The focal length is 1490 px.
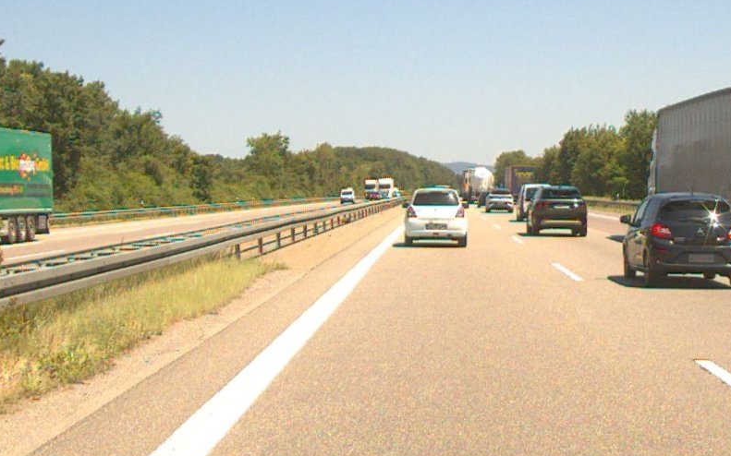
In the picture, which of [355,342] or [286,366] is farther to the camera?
[355,342]

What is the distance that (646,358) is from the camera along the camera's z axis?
44.7 feet

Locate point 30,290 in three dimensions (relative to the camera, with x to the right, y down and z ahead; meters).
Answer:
(-3.25, 0.58, 14.84)

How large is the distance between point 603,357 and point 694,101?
29.5m

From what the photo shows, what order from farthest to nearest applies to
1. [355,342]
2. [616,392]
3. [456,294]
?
[456,294] > [355,342] > [616,392]

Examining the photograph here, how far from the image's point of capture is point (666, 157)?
154ft

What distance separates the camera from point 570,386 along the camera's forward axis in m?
11.7

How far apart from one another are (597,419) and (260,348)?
5106 millimetres

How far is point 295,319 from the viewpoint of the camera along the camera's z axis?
1757 cm

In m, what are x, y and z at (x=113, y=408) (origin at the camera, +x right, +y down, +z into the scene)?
(-1.73, 1.18, 10.46)

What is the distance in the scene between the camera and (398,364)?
517 inches

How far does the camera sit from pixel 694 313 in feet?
61.4

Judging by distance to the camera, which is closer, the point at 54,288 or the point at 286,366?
the point at 286,366

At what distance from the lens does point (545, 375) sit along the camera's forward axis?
40.5ft

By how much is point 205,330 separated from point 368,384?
5175 millimetres

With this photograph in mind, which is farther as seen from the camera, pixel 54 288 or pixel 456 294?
pixel 456 294

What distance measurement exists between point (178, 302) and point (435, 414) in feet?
27.1

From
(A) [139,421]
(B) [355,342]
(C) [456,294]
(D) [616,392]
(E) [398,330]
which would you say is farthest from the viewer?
(C) [456,294]

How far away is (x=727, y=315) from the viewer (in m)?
18.6

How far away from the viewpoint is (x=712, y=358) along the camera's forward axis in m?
13.5

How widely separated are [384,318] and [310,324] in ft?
4.30

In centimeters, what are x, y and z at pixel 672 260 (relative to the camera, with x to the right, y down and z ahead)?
(469, 48, 2257)

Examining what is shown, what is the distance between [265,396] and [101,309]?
6039 mm
